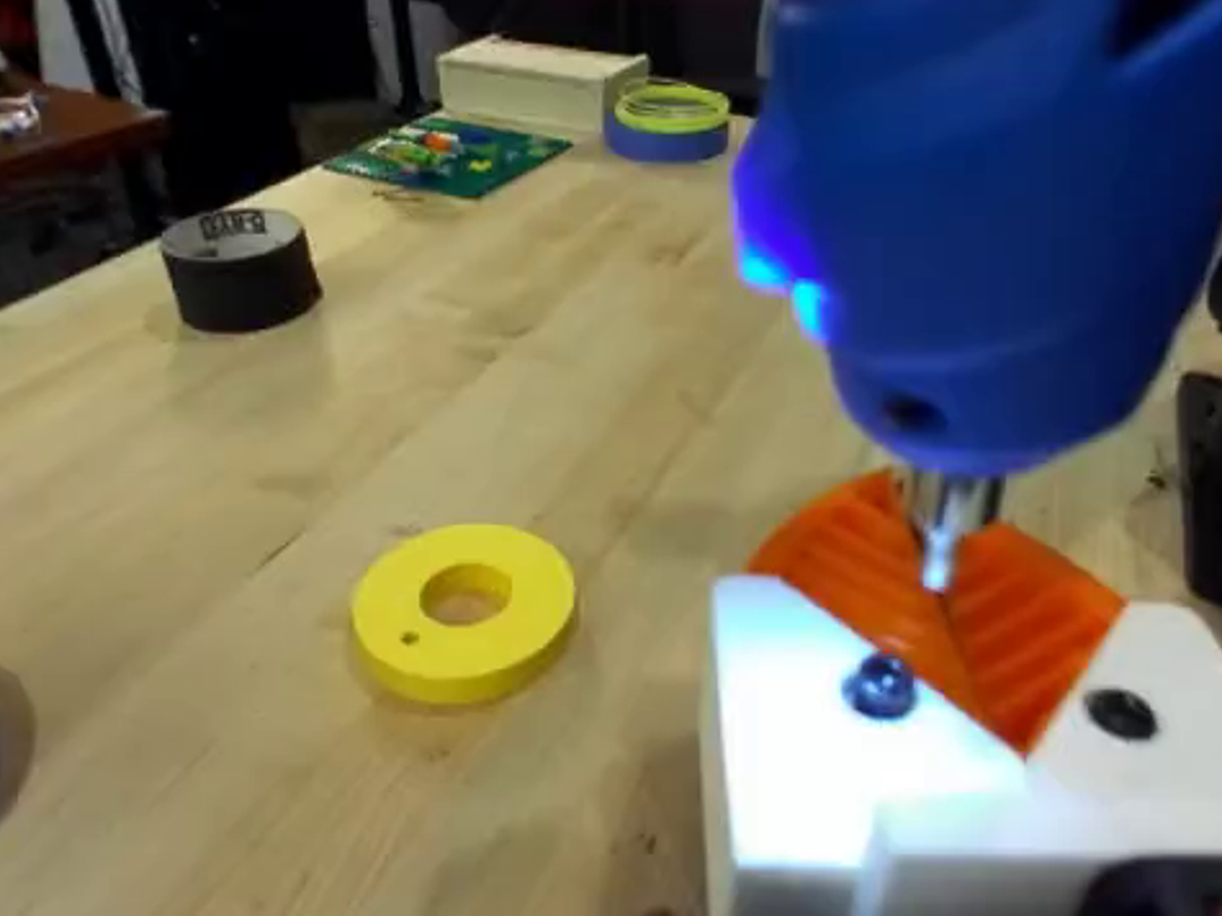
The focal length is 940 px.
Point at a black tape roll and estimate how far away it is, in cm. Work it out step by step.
Location: (240, 248)
Edge pixels: (172, 288), (306, 251)
Size in pixels = √((306 − 172)² + (288 − 251)²) = 139 px
True size ≈ 8.3 cm
Depth = focal length × true size ÷ size in pixels = 940 × 8.3 ÷ 139 = 56.1 cm
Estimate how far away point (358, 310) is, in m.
0.619
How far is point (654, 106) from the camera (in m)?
0.901
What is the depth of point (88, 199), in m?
3.177
